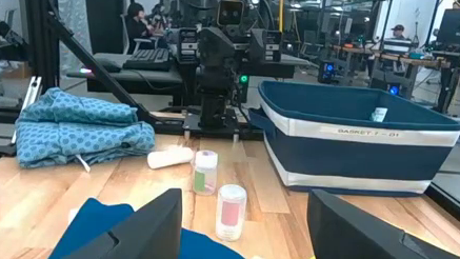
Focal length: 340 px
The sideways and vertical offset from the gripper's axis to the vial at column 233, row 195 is 0.005 m right and 0.137 m down.
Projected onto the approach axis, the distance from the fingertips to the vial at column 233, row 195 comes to 0.247 m.
